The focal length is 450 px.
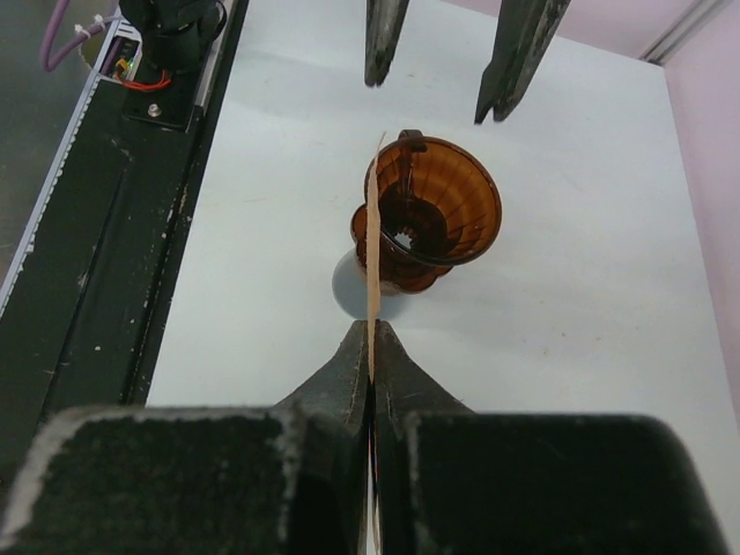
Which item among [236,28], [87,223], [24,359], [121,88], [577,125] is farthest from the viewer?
[577,125]

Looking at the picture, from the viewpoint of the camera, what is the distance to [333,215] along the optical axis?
53.7 centimetres

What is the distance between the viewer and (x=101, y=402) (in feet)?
1.35

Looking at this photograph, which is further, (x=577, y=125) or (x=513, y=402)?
(x=577, y=125)

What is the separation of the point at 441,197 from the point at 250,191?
0.25m

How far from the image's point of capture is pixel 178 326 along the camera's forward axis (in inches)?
17.86

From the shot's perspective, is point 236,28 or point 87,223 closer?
point 87,223

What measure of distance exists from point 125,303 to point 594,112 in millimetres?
710

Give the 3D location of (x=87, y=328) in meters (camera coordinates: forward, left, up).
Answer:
(0.430, 0.276, -0.047)

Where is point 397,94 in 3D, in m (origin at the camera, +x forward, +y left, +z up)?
(0.623, -0.030, 0.257)

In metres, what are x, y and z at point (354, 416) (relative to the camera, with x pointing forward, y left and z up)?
(0.077, 0.004, -0.023)

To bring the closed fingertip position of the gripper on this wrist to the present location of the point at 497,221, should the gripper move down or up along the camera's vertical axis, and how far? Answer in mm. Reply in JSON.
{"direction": "up", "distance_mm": 61}

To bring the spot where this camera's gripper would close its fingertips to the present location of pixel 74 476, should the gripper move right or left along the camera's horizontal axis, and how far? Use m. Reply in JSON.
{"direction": "left", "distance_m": 0.020}

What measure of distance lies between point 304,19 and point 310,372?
0.49 metres

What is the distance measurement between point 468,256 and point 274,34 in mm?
475

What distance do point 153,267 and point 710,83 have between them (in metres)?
0.84

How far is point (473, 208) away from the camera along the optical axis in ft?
1.17

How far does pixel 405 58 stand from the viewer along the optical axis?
65.0 centimetres

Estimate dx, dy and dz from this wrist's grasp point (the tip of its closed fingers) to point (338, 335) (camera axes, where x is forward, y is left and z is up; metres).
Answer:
(0.338, 0.039, -0.043)

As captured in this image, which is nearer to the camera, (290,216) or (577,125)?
(290,216)

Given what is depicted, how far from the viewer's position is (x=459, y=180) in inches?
14.15

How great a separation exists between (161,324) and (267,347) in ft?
0.35

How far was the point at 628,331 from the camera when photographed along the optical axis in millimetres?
581

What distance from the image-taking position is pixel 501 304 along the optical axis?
549 mm

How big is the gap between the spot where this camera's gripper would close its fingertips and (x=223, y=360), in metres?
0.34

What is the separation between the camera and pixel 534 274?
576 millimetres

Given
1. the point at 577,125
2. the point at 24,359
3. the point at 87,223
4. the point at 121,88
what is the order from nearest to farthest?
1. the point at 24,359
2. the point at 87,223
3. the point at 121,88
4. the point at 577,125
